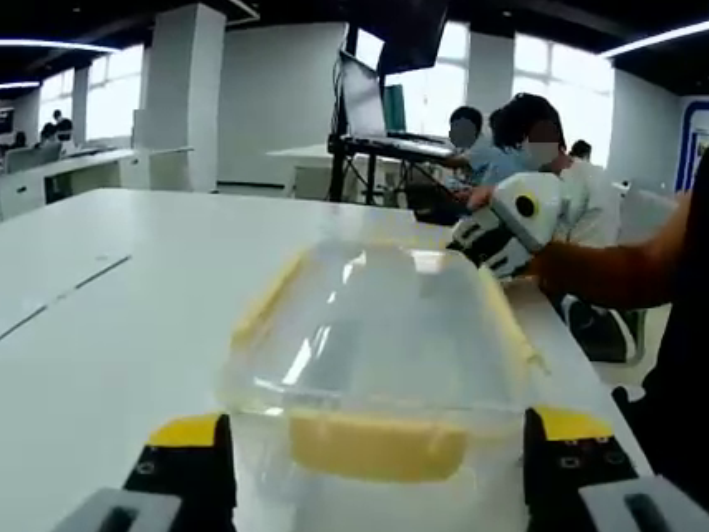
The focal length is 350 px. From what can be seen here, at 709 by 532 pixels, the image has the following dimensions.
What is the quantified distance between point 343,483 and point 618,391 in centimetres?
49.8

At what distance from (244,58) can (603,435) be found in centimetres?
543.7

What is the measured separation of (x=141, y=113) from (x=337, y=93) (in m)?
4.328

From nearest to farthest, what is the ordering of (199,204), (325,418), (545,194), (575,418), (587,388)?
(575,418) → (325,418) → (587,388) → (545,194) → (199,204)

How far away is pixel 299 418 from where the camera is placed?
0.116m

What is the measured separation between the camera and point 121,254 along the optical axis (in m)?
0.440

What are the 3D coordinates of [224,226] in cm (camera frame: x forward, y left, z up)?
(59.6, 23.4, 7.0)

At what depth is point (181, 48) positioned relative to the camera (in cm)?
325.7

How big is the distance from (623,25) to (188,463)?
4.762m

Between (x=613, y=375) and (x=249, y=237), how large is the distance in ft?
3.636

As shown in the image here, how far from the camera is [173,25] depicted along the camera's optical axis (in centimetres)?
315.7

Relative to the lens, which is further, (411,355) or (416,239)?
(416,239)

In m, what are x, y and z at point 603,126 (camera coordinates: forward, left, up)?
(3.891, -3.661, 2.041)

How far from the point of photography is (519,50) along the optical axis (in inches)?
151.72

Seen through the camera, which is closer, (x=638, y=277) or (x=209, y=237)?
(x=638, y=277)

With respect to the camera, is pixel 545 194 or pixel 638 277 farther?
pixel 638 277

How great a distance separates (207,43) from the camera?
349.1 cm

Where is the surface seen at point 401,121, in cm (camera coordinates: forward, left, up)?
(161.9, -22.8, 71.3)

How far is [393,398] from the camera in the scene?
0.747 ft

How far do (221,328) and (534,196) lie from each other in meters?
0.317

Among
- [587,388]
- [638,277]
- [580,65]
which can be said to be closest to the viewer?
[587,388]

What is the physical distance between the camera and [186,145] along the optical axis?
364.4 centimetres

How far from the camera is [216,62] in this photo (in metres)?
3.784
